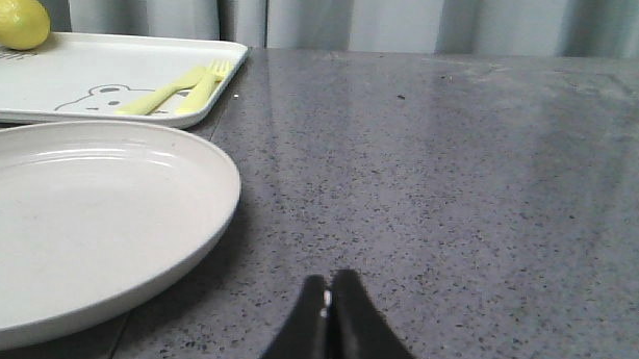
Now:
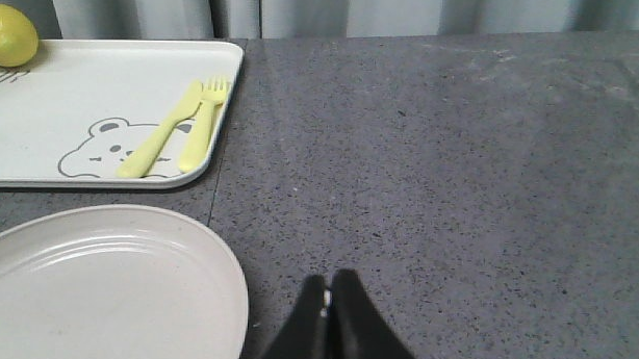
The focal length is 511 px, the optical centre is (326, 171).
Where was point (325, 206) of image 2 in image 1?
[322, 151]
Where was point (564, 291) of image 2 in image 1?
[571, 217]
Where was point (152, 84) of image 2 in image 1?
[156, 66]
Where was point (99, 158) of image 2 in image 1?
[96, 108]
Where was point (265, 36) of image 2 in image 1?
[269, 46]
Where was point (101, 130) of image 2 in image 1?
[101, 91]
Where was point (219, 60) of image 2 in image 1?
[222, 55]
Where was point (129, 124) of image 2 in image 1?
[130, 89]
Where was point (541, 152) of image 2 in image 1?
[540, 126]
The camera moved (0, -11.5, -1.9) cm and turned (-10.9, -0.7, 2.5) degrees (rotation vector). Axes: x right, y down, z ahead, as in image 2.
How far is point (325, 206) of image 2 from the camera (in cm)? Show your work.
Same point in image 1: (322, 151)
Lens distortion: small
Corrected for the turn = (322, 151) rotated by (10.9, 0.7, -2.5) degrees = (325, 52)
Disparity in y = 52 − 206 = -154 px
Pixels from centre = 52 − 171 = -119 px
Depth = (focal length × move down − pixels from centre × move ahead) ÷ disparity = (511 × (-11.5) − (-119) × (-1.9)) ÷ (-154) = (-5876.5 − 226.1) ÷ (-154) = -6102.6 ÷ (-154) = 39.6 cm
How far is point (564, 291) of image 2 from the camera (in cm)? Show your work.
Same point in image 1: (571, 217)
Lens distortion: small
Corrected for the turn = (571, 217) rotated by (10.9, 0.7, -2.5) degrees = (579, 109)
Disparity in y = 109 − 291 = -182 px
Pixels from centre = 109 − 171 = -62 px
Depth = (focal length × move down − pixels from centre × move ahead) ÷ disparity = (511 × (-11.5) − (-62) × (-1.9)) ÷ (-182) = (-5876.5 − 117.8) ÷ (-182) = -5994.3 ÷ (-182) = 32.9 cm
